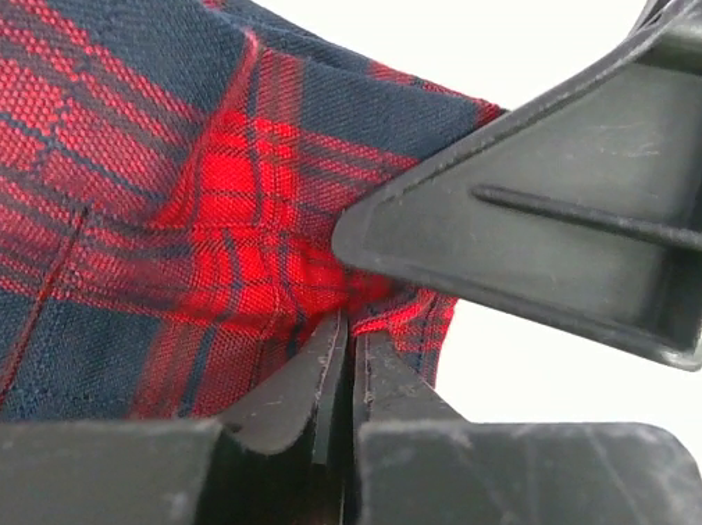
need distance the surface at 28,39 to the surface at 103,200
Answer in centimeters. Leave out the unit.
3.1
does the camera sit more than 8.3 cm from the surface at 566,272
Reply YES or NO.
YES
What is the distance between the camera and the surface at 141,284? Answer in centimeters. Leave out the unit.
11.8
Tell me the distance from the camera to the surface at 49,239. Answer in centimeters. Leave out the unit.
10.9
What's the distance to the surface at 103,200 from the camera position? Answer in centimeters. Leave out the unit.
11.0
Which object has the greater depth, the surface at 374,82 or the surface at 28,39?
surface at 374,82
depth of the surface at 385,332
Answer in centimeters. Leave out the unit.
12.9
need distance the surface at 566,272 to the surface at 49,239
Answer in centimeters. Leave out the unit.
10.4
